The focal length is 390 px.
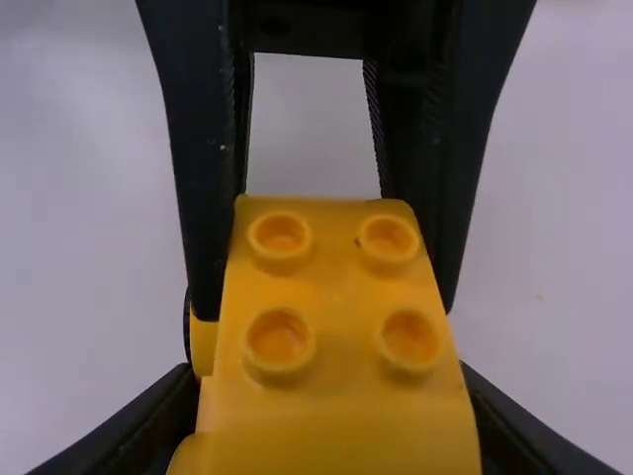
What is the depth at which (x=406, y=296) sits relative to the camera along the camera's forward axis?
0.197 ft

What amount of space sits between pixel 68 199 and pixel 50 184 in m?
0.01

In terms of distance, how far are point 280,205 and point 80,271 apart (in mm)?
100

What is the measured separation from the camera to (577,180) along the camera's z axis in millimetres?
169

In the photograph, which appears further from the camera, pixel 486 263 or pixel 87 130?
pixel 87 130

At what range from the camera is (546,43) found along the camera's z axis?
0.26 metres

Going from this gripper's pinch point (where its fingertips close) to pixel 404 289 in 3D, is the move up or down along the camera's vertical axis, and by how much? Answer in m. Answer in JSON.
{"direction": "up", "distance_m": 0.027}

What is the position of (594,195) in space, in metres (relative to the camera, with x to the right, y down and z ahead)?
(0.118, -0.020, 0.163)

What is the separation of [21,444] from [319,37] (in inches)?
5.30

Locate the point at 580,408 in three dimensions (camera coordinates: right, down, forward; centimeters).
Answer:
(7.3, 4.6, 10.7)

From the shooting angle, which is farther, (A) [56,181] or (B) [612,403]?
(A) [56,181]

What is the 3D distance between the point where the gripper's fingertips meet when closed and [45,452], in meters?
0.07

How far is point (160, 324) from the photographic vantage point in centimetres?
12.0

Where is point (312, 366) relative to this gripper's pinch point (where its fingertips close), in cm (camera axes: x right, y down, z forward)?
(-0.1, -1.7, -4.1)

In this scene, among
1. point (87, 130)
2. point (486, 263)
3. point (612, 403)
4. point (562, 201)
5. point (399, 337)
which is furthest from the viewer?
point (87, 130)

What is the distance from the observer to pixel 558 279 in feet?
0.44

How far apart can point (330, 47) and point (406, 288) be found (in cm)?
8.5

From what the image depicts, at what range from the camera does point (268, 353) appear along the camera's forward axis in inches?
2.15

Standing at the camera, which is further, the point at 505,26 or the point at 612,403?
the point at 612,403

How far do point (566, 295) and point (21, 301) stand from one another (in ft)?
0.59

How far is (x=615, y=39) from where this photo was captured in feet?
0.88

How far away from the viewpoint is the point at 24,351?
0.11 metres

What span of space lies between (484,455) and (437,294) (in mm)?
26

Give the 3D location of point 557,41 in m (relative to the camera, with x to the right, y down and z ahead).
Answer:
(0.164, -0.138, 0.263)

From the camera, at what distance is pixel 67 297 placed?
12.6 cm

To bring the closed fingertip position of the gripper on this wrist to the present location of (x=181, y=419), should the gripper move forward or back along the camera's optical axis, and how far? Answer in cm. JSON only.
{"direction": "back", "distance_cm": 2.4}

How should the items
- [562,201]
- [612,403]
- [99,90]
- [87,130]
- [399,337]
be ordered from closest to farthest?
[399,337] < [612,403] < [562,201] < [87,130] < [99,90]
